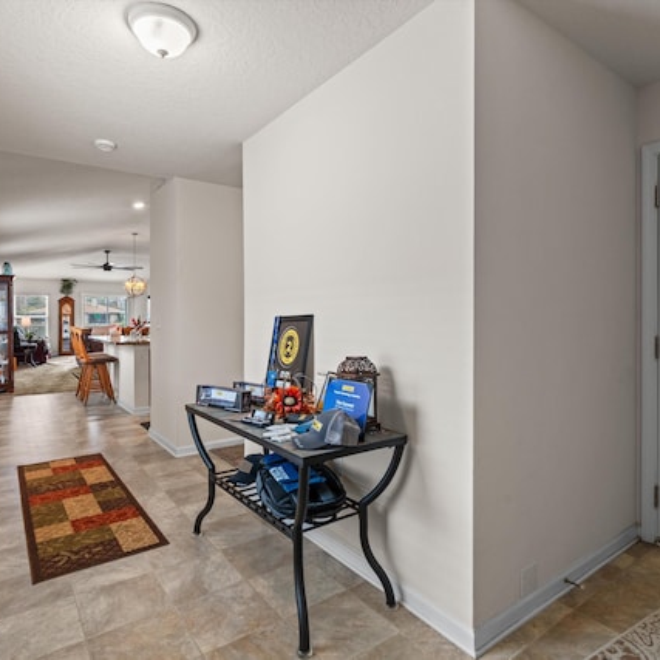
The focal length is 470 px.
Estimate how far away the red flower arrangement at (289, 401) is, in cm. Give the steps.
Edge pixels: (264, 408), (315, 408)
Actual size: about 23.2 cm
Apparent size = 315 - 264 = 51 px
Distance from the camera = focal length * actual size / apparent size = 470 * 23.2 / 51 = 213.8 cm
